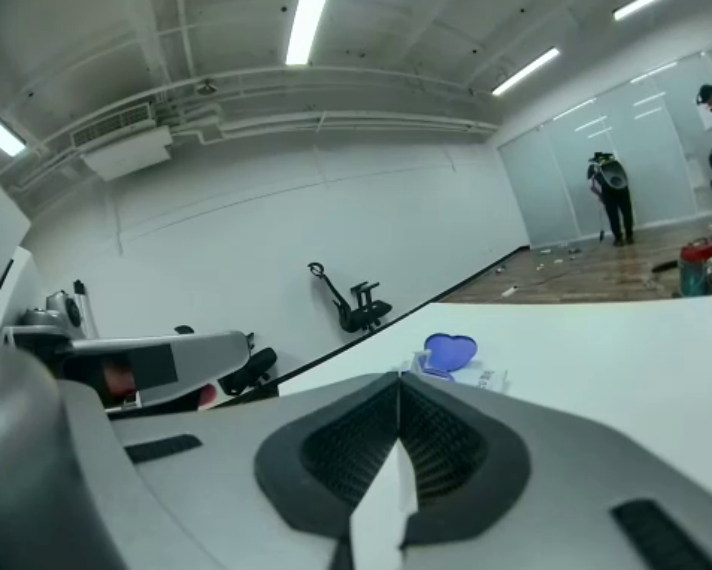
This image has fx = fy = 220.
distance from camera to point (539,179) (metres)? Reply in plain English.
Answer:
Point (539,179) sits 3.00m from the camera.
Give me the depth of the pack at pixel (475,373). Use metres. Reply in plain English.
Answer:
The camera's distance to the pack at pixel (475,373) comes out to 0.30m.
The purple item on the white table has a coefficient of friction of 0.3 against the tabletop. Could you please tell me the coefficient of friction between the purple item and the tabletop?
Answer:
The coefficient of friction between the purple item and the tabletop is 0.3.
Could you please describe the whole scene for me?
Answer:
This is a tilted, wide-angle view of a large indoor room with pale walls, exposed ceiling pipes and bright strip lights. A grey and black gripper fills the foreground above a white table, with another robotic-looking device at the left. In the background there are a black office chair by the wall and people in dark clothing near frosted glass panels.
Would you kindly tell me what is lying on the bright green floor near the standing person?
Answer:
The floor near the person is actually brown and wood-look rather than bright green, and some small, pale bits of debris are lying on it.
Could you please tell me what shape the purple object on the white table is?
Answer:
The purple object is heart-shaped.
